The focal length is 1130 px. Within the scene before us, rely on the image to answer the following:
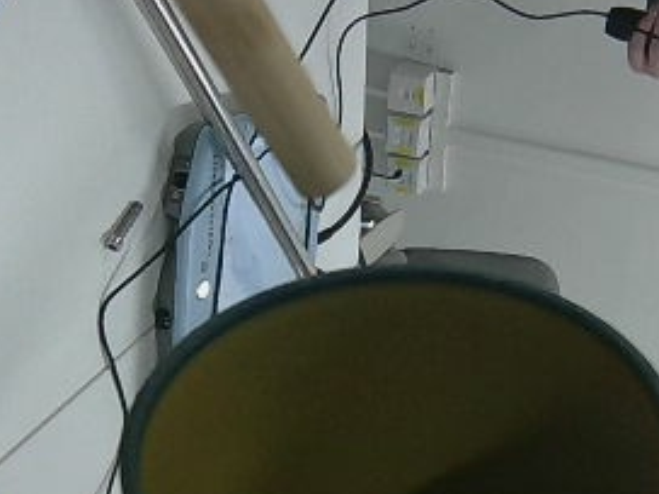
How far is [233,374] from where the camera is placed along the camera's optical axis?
170 mm

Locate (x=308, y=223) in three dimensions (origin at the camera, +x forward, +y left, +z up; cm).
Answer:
(101.1, 1.8, 2.0)

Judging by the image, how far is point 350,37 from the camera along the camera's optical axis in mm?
1090

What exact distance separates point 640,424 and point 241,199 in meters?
0.762

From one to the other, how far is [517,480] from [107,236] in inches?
24.82

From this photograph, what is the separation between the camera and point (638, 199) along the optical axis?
7.903ft

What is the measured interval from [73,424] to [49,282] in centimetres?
12.2

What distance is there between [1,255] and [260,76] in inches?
22.49

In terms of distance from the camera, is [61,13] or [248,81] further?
[61,13]

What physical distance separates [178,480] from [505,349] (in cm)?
5.3

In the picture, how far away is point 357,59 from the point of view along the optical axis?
1.122m

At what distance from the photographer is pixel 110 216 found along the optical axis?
2.557 ft

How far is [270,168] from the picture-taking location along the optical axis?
3.036ft

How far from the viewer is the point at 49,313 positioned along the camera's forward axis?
73.8cm

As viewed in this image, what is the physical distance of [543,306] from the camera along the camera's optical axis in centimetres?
16.2

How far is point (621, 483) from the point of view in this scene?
0.158 meters

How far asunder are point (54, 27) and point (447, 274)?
22.09 inches

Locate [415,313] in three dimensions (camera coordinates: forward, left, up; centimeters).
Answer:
(17.2, -1.3, -1.0)

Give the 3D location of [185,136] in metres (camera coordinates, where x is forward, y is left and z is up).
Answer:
(0.837, 0.105, 0.081)
